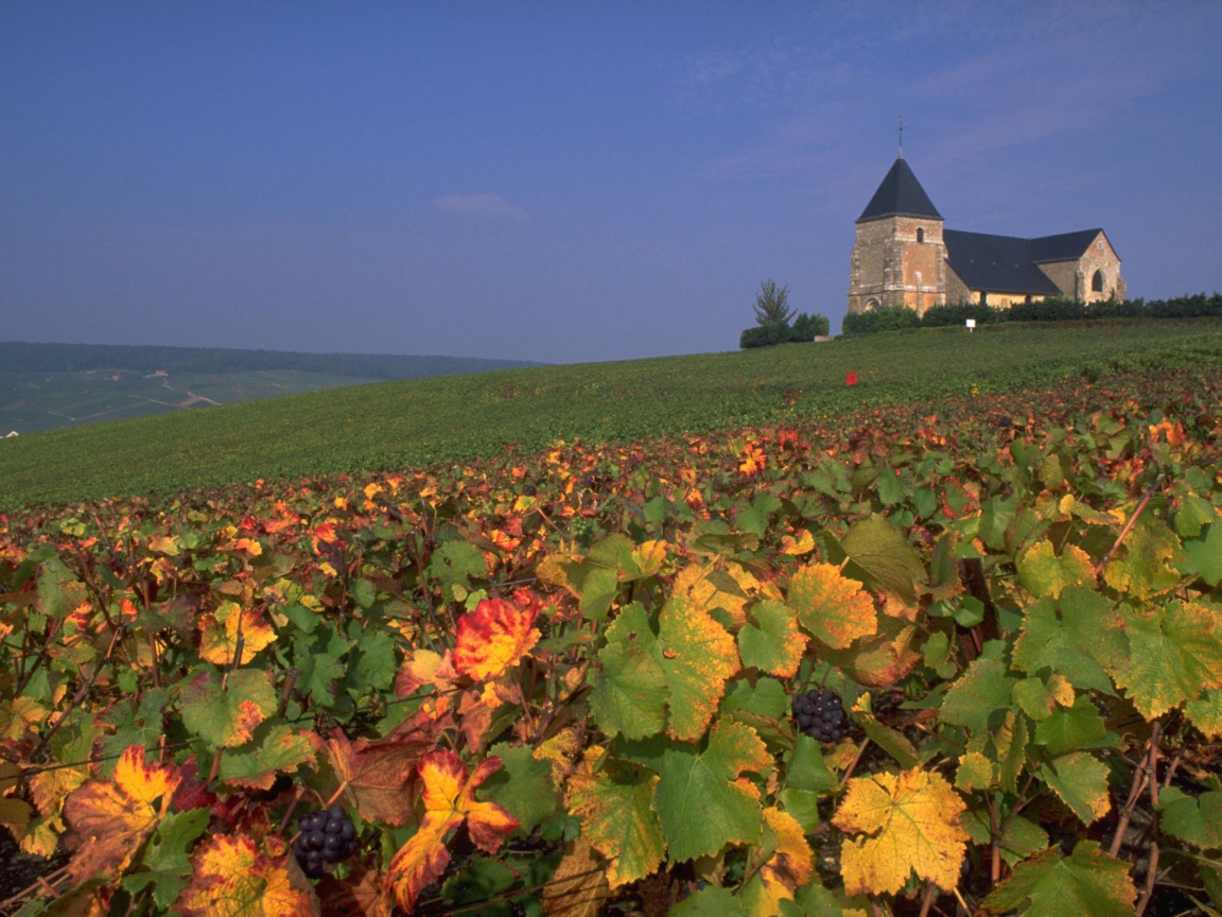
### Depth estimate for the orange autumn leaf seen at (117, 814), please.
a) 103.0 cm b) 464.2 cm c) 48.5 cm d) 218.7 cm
a

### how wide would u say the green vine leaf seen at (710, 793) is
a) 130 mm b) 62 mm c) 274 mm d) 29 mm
a

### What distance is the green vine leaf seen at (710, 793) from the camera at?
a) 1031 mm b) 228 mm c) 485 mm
a

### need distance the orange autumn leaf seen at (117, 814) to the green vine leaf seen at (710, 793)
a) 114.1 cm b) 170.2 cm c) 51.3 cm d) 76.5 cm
c

